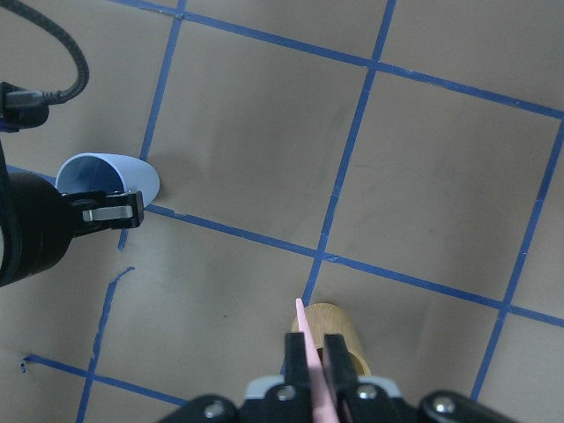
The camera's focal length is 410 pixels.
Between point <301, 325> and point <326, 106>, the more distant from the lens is point <326, 106>.
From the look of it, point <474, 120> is 48.3 centimetres from the camera.
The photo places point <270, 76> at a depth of 49.2 centimetres.
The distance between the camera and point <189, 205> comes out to 51.2 centimetres.
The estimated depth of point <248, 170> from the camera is 50.4 centimetres.
